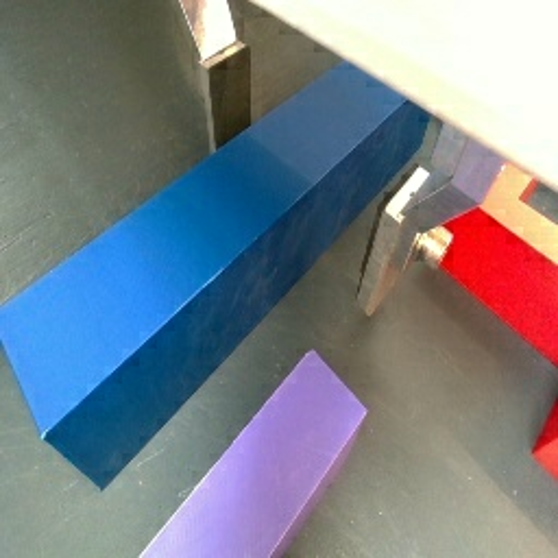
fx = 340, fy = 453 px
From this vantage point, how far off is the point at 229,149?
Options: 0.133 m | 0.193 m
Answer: 0.133 m
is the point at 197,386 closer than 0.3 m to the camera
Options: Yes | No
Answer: Yes
